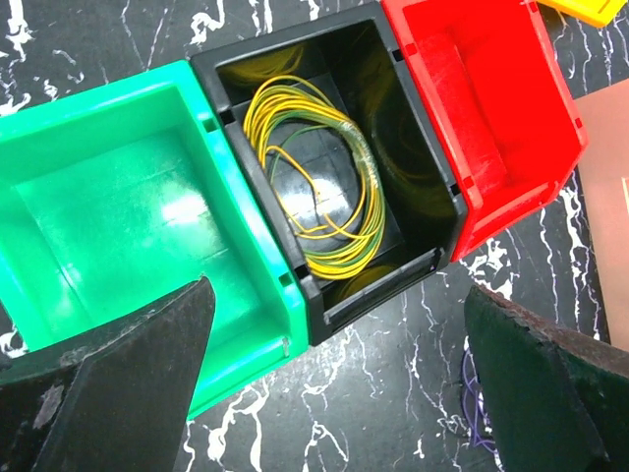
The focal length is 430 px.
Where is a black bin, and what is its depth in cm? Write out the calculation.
Pixel: (339, 51)
Opposite edges: (284, 30), (397, 294)
Size in the image = sqrt((397 - 284)**2 + (294 - 30)**2) = 287 px
Actual size ~ 18.0 cm
Distance from the camera = focal length * actual size / size in the image = 430 * 18.0 / 287 = 27.0 cm
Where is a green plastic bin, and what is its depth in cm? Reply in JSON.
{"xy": [90, 187], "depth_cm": 26.2}
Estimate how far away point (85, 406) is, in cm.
7.7
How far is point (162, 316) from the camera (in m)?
0.110
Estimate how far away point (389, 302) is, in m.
0.336
